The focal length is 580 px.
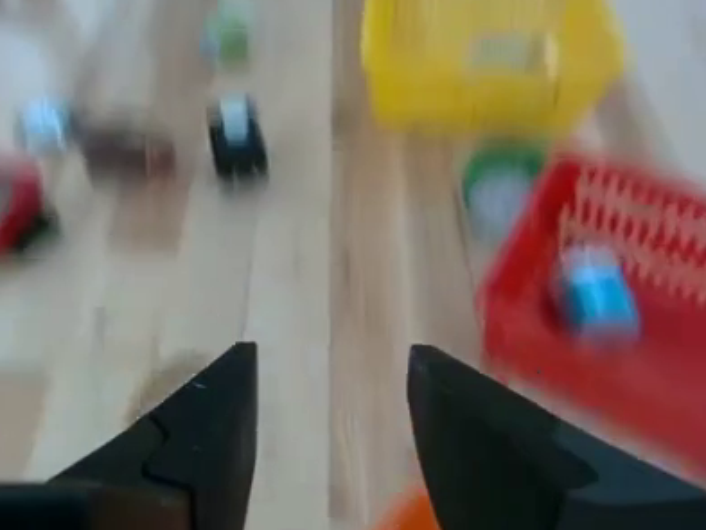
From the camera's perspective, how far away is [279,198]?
1.179 ft

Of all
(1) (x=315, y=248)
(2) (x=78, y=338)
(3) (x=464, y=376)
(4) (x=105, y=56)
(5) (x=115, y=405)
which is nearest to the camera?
(3) (x=464, y=376)

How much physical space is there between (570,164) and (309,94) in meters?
0.196

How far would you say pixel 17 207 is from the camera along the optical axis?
12.29 inches

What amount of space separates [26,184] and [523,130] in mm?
313

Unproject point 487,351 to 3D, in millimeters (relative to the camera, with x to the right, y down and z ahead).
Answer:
(64, 42, 292)

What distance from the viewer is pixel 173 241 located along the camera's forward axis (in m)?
0.334

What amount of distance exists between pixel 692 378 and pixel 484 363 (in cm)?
9.6

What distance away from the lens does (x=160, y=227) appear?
341 millimetres

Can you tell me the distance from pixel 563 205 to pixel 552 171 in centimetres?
2.5

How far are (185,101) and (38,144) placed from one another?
0.354ft

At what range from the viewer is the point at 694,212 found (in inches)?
11.57

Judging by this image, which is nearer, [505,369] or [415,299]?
[505,369]

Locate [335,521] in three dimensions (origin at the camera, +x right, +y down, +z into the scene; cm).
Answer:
(-0.8, 10.9, 24.6)

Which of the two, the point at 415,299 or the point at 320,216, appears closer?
the point at 415,299

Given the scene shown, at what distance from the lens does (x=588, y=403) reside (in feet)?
0.880

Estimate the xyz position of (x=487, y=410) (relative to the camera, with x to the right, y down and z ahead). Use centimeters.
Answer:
(1.7, 1.9, 7.9)

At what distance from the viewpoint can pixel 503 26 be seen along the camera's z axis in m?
0.445

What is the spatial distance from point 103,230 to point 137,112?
114 millimetres

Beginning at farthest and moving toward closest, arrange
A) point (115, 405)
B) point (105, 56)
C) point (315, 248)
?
point (105, 56) → point (315, 248) → point (115, 405)

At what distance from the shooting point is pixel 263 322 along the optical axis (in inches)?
11.98

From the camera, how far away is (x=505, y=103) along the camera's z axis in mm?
375

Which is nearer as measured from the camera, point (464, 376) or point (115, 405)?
point (464, 376)
